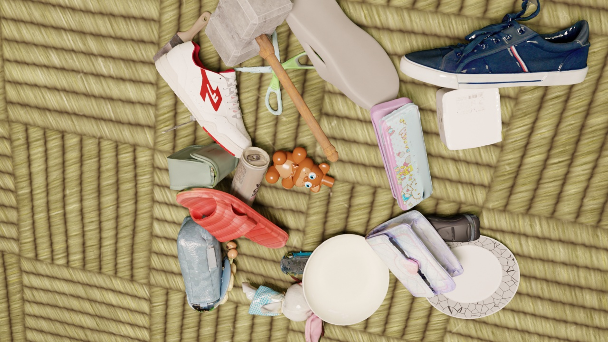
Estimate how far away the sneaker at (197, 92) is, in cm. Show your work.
Opposite edges: (173, 47), (250, 146)
Physical size across the view ≈ 23.4 cm
Size in the image = √((250 - 173)² + (146 - 47)²) = 125 px
Focal length ≈ 440 px
Depth = focal length × physical size / size in the image = 440 × 23.4 / 125 = 82.4 cm
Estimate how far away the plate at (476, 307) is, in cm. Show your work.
Opposite edges: (428, 298), (513, 298)
Physical size across the view ≈ 17.0 cm
Size in the image = 513 - 428 = 85 px
Depth = focal length × physical size / size in the image = 440 × 17.0 / 85 = 88.0 cm
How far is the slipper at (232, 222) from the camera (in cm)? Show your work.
Opposite edges: (187, 189), (272, 248)
Physical size across the view ≈ 19.8 cm
Size in the image = √((272 - 187)² + (248 - 189)²) = 103 px
Depth = focal length × physical size / size in the image = 440 × 19.8 / 103 = 84.6 cm
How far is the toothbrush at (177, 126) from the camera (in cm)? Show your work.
Opposite edges: (162, 133), (194, 117)
Physical size across the view ≈ 6.4 cm
Size in the image = √((194 - 162)² + (133 - 117)²) = 36 px
Depth = focal length × physical size / size in the image = 440 × 6.4 / 36 = 78.2 cm
